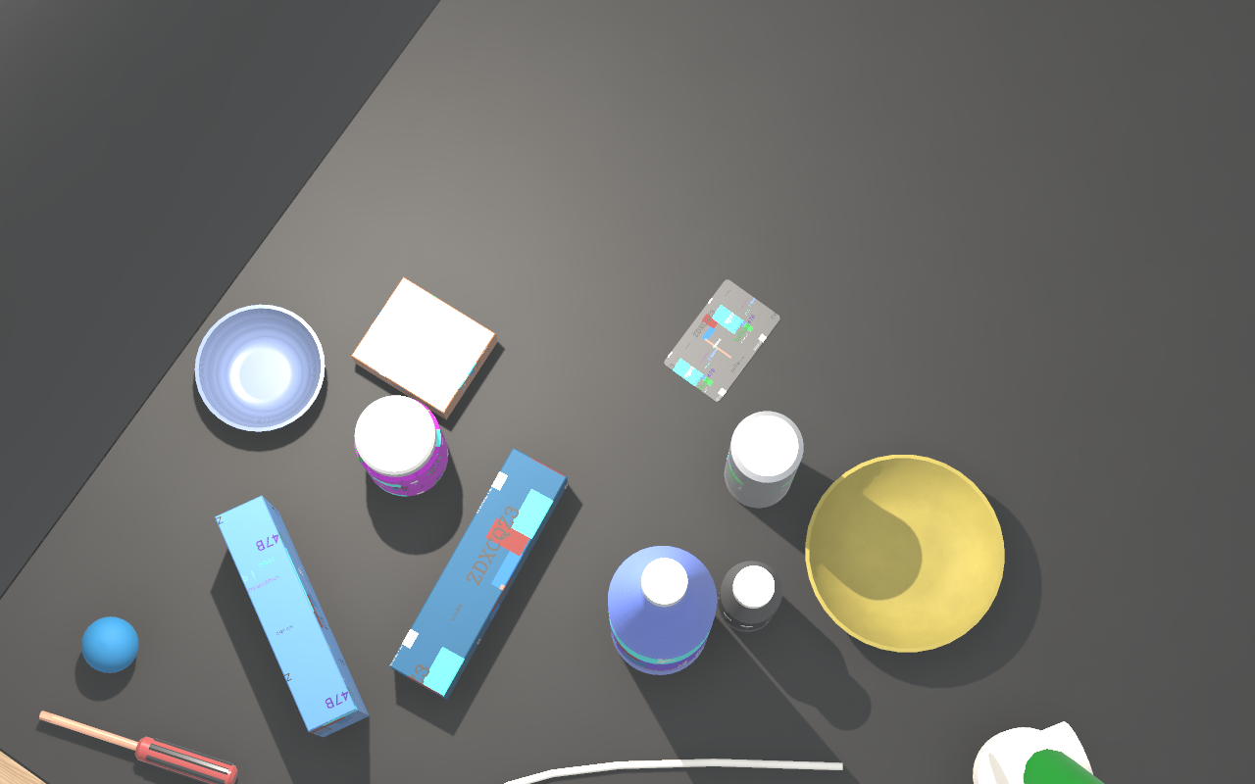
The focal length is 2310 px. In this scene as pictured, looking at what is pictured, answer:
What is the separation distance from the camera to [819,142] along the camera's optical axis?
6.098 feet

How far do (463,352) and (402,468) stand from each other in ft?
0.423

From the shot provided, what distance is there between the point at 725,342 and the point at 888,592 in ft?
0.769

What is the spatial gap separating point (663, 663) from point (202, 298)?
832 millimetres

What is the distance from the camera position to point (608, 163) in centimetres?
185.6

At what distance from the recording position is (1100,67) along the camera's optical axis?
1870 millimetres

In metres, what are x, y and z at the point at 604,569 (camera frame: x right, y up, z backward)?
(-0.018, -0.138, -1.792)

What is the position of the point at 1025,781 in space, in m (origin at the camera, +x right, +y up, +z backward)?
(0.280, -0.275, -1.628)

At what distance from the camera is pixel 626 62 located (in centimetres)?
187.2

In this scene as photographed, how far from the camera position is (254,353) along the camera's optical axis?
1.822 meters

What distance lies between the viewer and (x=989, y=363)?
5.980 ft

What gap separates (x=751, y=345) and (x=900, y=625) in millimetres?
249

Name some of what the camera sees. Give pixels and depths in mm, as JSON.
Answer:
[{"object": "box", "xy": [291, 616], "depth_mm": 1700}, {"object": "bottle", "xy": [749, 596], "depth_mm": 1675}]

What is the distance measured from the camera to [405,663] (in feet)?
5.710

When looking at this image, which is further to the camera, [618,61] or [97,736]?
[618,61]

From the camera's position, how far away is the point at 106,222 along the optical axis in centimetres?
194.9

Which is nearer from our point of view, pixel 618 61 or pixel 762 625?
pixel 762 625
